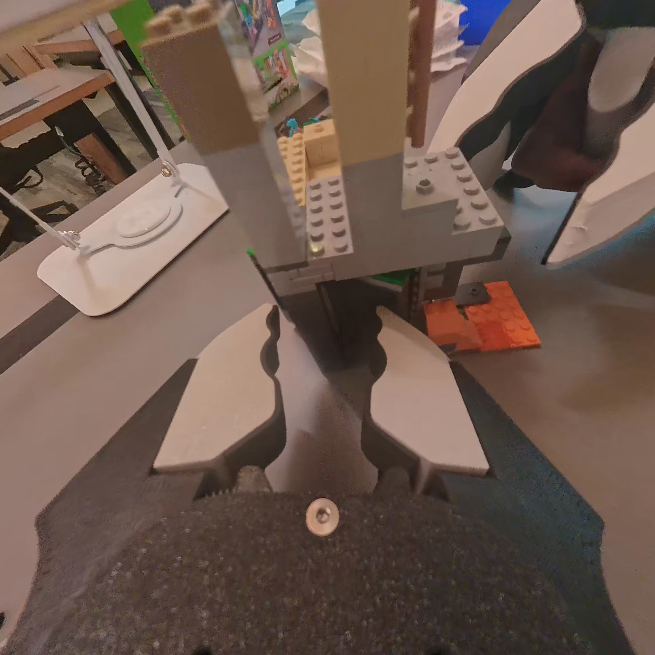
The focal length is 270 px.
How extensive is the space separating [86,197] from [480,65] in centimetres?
284.9

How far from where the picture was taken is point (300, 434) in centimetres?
15.9

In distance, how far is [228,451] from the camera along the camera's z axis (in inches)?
2.48

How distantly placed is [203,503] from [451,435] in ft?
0.186

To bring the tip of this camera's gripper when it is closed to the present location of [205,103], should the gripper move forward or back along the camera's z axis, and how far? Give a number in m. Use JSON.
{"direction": "back", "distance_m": 0.088}

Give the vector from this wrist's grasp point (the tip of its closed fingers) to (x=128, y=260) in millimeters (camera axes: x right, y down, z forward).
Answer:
(-203, -60, 138)

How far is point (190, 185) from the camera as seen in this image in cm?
34.3

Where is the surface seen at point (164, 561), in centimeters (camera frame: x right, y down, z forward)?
(-2.6, 3.7, 4.3)

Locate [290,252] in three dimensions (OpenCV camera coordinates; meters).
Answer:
(-0.012, -0.024, 0.087)

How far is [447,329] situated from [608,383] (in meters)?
0.085

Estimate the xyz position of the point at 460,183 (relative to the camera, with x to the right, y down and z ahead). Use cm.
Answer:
(4.7, -5.1, 9.8)

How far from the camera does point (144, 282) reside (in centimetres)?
25.7

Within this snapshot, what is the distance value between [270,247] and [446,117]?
0.108m

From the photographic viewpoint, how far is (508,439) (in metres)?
0.068

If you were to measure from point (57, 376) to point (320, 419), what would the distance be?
0.727 feet

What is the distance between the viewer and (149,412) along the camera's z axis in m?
0.072

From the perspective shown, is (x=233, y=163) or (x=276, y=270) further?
(x=276, y=270)

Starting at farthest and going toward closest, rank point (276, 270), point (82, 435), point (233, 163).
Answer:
point (82, 435) > point (276, 270) > point (233, 163)

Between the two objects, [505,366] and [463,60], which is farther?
[463,60]

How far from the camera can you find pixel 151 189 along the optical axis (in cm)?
35.7

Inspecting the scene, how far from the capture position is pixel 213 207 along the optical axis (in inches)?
12.00

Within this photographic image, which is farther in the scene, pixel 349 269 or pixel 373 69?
pixel 349 269

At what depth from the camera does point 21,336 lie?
256 millimetres

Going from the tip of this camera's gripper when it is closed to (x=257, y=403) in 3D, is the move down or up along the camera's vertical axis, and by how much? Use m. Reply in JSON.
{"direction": "down", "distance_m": 0.030}

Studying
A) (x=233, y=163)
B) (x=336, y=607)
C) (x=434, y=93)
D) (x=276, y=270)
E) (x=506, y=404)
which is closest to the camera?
(x=336, y=607)

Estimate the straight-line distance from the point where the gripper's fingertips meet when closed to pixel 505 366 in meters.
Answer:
0.109

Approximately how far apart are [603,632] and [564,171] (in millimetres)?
197
